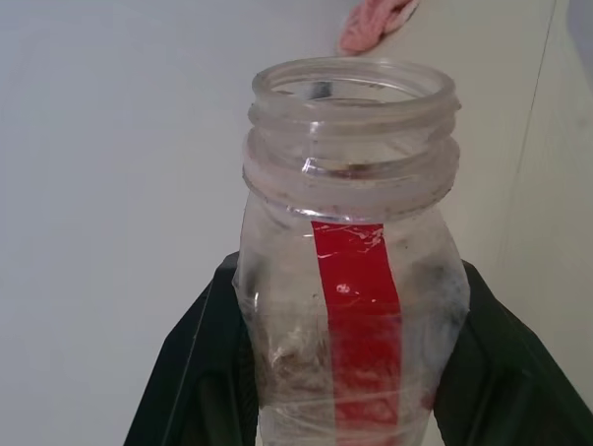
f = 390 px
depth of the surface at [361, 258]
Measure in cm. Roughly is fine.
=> around 7 cm
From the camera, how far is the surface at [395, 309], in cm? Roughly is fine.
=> around 6 cm
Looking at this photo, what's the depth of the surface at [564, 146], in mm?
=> around 279 mm
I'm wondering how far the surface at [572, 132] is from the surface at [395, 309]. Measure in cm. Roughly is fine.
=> around 30 cm
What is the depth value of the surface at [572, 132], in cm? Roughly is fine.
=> around 28 cm
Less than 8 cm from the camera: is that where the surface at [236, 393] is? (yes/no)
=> yes
